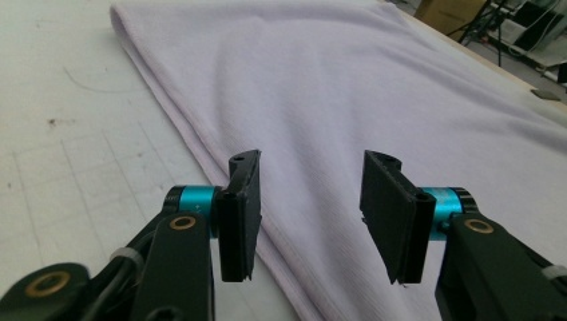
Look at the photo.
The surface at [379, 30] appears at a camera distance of 38 cm.
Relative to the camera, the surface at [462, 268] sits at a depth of 6 cm.
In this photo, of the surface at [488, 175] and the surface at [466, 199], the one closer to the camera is the surface at [466, 199].
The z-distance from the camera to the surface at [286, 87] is 24 cm.
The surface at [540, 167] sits 25 cm from the camera.
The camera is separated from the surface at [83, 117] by 17 cm.
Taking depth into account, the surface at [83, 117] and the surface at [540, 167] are 35 cm apart.
